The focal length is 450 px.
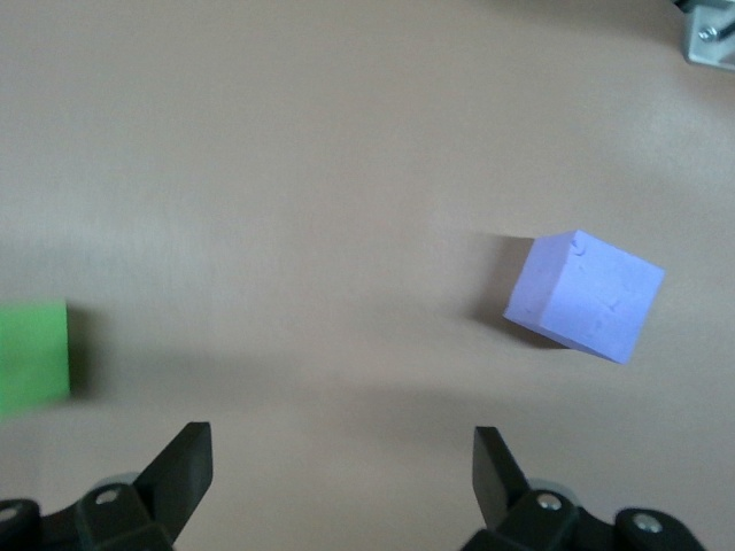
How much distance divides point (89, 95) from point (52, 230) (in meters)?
0.09

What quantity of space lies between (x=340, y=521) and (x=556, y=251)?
0.23 metres

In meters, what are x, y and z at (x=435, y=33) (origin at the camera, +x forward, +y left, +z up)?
(0.316, -0.046, 0.177)

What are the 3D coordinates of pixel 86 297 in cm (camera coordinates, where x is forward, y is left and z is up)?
(29.5, 19.0, -1.2)

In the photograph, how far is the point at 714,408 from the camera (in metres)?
0.33

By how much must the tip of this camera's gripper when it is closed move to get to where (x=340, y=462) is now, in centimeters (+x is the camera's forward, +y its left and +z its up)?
(14.2, 1.1, -6.3)

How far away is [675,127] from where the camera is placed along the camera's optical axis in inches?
12.99

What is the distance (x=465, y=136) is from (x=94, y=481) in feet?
1.14

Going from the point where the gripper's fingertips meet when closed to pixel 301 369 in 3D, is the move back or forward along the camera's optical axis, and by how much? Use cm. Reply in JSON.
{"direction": "forward", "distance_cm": 14.1}

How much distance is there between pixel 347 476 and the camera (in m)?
0.31

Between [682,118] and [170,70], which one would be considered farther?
[682,118]

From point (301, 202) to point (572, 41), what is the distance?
0.23 m

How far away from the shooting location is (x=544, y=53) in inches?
12.70

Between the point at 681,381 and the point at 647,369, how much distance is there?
0.094 ft

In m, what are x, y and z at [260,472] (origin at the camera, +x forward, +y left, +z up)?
(0.302, 0.076, -0.131)

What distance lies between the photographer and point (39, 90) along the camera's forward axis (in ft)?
0.97

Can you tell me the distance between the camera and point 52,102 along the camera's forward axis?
296 millimetres

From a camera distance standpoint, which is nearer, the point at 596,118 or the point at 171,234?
the point at 171,234

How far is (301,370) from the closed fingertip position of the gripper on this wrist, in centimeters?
14.6

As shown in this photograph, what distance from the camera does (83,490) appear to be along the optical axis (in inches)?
11.52

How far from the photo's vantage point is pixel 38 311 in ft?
0.88

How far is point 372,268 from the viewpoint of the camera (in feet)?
1.02

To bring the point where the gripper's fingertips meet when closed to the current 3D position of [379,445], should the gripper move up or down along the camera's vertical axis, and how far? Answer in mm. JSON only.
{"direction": "down", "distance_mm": 53}

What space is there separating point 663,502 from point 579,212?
0.22m
